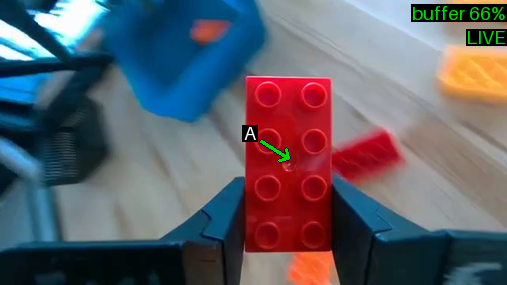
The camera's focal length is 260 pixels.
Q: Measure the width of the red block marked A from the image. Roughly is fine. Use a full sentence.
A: The red block marked A is approximately 31 mm in width.
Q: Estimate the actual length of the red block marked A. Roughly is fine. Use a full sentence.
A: The actual length of the red block marked A is close to 62 mm.
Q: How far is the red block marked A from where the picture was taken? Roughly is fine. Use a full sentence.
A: The red block marked A lies at roughly 92 mm from the camera.
